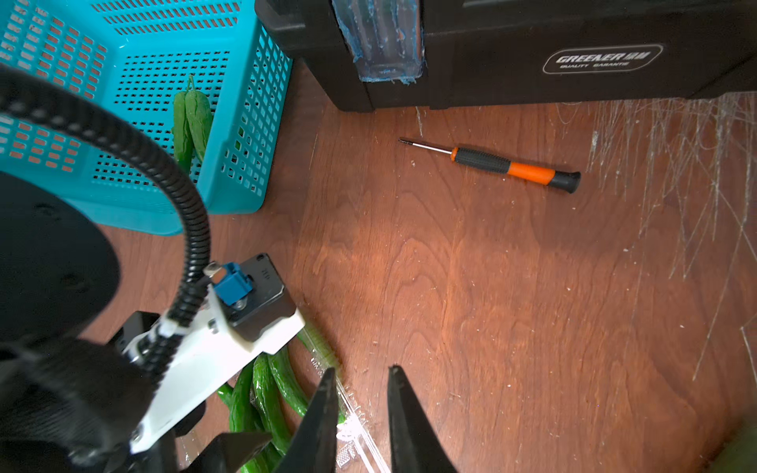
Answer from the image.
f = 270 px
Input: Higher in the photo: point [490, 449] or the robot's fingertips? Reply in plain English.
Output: The robot's fingertips are higher in the photo.
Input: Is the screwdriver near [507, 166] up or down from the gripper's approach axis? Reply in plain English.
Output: To aim directly at the screwdriver near [507, 166], the end effector must shift, in its own frame, up.
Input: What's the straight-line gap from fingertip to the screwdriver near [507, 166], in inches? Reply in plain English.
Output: Measured from the fingertips, the screwdriver near [507, 166] is 7.6 inches away.
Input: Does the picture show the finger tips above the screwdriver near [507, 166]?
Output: No.
